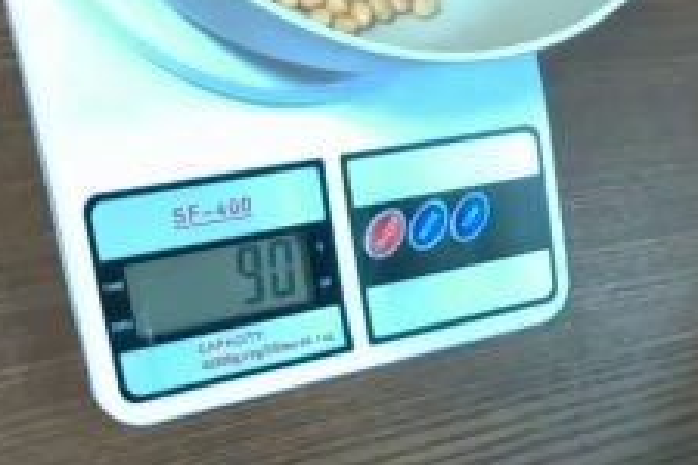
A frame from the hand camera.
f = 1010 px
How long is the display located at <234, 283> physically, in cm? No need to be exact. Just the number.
5

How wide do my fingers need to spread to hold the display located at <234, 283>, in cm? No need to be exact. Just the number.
2

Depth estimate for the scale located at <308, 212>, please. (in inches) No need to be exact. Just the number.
11

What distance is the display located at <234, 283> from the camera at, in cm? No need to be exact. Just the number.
28

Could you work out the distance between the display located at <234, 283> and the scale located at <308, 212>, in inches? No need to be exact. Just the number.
1

